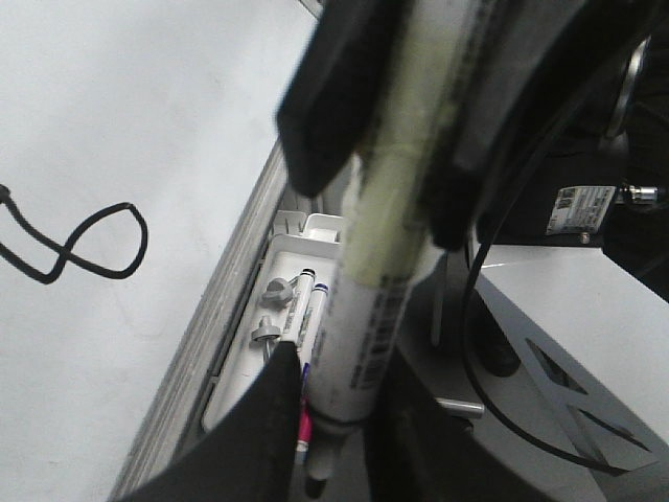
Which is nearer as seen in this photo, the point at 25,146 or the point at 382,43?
the point at 382,43

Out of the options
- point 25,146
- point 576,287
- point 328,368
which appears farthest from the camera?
point 576,287

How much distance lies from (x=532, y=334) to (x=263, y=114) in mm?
261

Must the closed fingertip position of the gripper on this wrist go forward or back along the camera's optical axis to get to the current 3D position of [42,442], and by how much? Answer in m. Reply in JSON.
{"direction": "forward", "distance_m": 0.076}

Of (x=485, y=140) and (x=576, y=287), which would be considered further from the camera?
(x=576, y=287)

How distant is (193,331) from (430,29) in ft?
0.704

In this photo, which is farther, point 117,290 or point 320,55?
point 117,290

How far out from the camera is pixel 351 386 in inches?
3.72

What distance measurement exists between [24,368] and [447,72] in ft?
0.650

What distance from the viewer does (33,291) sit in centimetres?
21.1

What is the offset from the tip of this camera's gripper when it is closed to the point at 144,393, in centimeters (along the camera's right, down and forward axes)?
(-8.3, 3.9, 11.1)

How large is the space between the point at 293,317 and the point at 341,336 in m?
0.359

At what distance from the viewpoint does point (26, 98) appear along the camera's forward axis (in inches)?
9.43

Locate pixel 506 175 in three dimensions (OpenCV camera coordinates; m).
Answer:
(0.026, -0.008, 0.080)

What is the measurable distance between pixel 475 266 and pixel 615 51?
29.5 centimetres

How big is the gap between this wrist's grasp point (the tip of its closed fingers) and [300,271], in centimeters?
37.2

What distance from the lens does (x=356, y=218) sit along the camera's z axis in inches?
3.44

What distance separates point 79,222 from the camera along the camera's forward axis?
0.237m

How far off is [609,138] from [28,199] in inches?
13.67

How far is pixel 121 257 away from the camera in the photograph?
9.63 inches

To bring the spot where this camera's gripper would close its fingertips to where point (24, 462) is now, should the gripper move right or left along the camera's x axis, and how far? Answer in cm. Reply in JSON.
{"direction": "left", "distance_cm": 11.1}

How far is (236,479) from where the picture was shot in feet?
0.209

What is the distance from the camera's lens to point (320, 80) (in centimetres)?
7.3

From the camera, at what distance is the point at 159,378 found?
0.770ft

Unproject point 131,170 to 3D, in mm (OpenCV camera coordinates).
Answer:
(-105, -30, 266)

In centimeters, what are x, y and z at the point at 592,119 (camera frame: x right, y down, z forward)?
(17.0, -7.3, 34.4)

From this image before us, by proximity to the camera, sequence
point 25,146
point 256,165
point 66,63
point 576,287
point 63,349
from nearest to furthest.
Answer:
point 63,349 → point 25,146 → point 66,63 → point 256,165 → point 576,287
